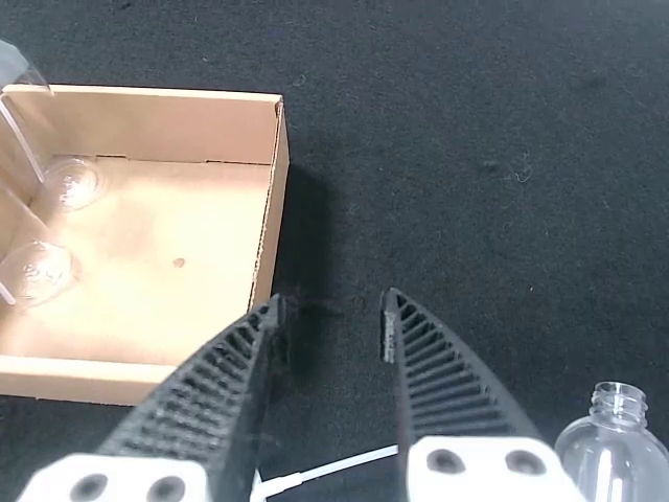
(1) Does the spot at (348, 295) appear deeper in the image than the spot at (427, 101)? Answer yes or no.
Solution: no
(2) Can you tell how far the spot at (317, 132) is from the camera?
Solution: I'd say 11.9 in.
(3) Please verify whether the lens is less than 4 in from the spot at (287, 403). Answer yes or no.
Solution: no
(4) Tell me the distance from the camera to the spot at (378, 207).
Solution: It's about 10.7 in away.
